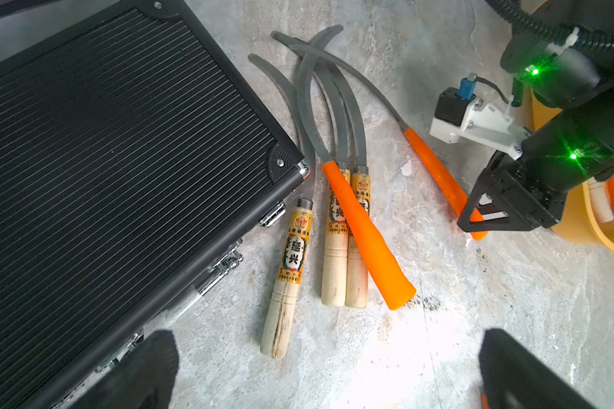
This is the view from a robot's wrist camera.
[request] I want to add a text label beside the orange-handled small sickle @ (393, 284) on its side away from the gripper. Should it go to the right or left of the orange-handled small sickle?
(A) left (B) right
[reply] (B) right
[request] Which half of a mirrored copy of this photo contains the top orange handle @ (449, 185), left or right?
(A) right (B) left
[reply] (B) left
